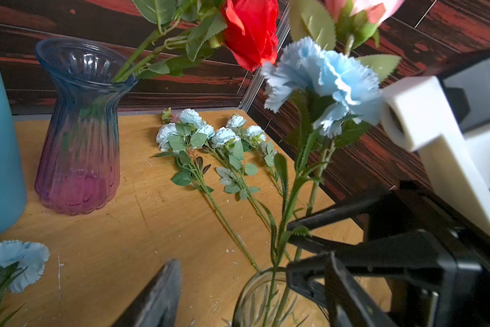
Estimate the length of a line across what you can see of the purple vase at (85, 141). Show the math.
Real span ≈ 22.5 cm
Edges: (85, 213), (86, 41)
Span in pixels = √((86 − 85)² + (213 − 41)²) = 172 px
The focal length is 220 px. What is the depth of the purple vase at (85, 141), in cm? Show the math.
Depth = focal length × real span / span in pixels = 220 × 22.5 / 172 = 28.8 cm
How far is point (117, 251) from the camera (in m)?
0.325
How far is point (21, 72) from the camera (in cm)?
37.9
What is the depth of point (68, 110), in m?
0.255
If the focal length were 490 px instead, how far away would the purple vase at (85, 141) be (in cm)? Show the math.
Depth = focal length × real span / span in pixels = 490 × 22.5 / 172 = 64.1 cm
